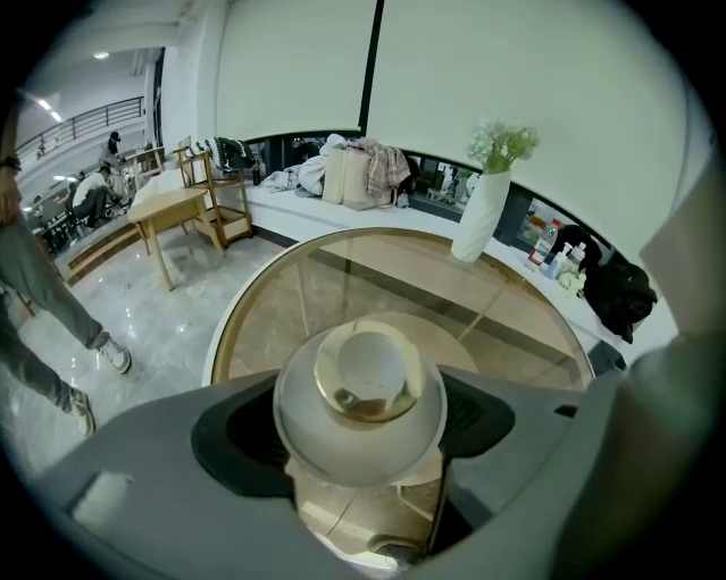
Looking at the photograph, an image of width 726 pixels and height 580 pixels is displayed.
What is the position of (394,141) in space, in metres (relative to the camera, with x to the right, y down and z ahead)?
(0.154, -0.716, 0.661)

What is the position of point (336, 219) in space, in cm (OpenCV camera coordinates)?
(-13.1, -35.5, 81.8)

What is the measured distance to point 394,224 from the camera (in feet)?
2.273

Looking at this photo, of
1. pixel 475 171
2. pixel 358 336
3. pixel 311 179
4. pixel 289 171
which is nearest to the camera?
pixel 358 336

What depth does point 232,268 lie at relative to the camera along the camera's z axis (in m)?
0.936

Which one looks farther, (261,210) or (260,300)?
(261,210)

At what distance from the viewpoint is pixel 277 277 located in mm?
273

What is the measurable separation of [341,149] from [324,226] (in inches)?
15.83

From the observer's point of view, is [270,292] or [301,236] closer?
[270,292]

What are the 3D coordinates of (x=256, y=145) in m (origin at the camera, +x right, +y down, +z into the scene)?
(-0.917, -1.237, 1.057)

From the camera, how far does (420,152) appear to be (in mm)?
644

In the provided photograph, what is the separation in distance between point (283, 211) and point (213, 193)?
520mm

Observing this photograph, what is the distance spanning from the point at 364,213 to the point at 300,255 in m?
0.532

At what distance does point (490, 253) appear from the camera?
0.608m

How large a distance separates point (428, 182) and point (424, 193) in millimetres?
87

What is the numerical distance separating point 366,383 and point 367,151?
0.849 metres

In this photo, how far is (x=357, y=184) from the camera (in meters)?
0.651

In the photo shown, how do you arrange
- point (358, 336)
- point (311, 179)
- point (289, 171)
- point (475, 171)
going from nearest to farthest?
point (358, 336)
point (475, 171)
point (311, 179)
point (289, 171)

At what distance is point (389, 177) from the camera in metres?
0.678

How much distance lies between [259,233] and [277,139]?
0.772m

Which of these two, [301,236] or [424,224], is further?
[301,236]

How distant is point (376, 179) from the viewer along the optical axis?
64.0 centimetres

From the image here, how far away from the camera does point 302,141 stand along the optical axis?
1223mm
